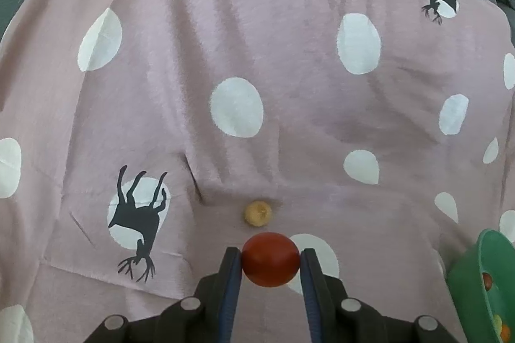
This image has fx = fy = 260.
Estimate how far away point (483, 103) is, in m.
0.300
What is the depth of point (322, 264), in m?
0.257
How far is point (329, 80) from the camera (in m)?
0.278
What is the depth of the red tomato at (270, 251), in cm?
12.8
